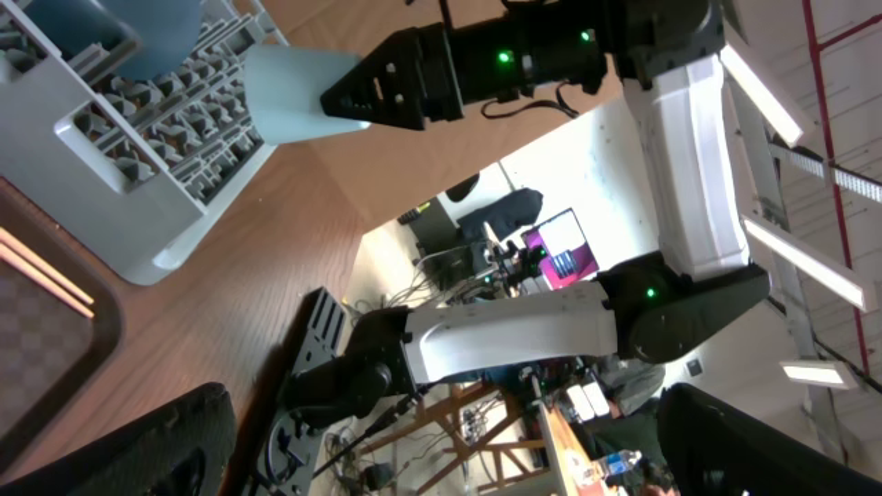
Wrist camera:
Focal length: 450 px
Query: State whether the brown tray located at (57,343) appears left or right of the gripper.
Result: Left
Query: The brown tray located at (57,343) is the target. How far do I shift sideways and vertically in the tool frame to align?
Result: 10.6 in to the left, 4.8 in down
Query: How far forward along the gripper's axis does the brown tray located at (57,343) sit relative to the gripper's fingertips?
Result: 6.9 in
